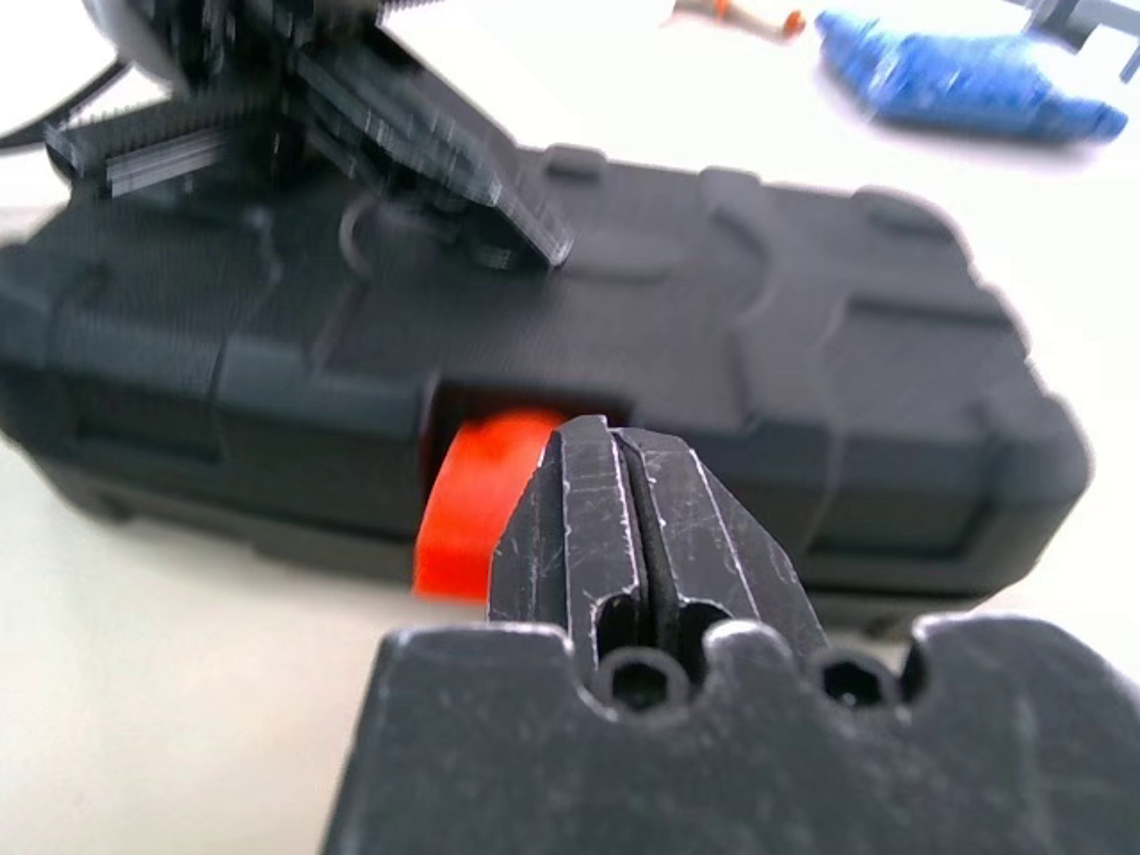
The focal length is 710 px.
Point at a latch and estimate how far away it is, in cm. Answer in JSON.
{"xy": [471, 506], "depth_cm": 11.3}
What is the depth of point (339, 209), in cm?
16.4
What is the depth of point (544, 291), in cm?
15.2
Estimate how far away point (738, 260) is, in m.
0.171
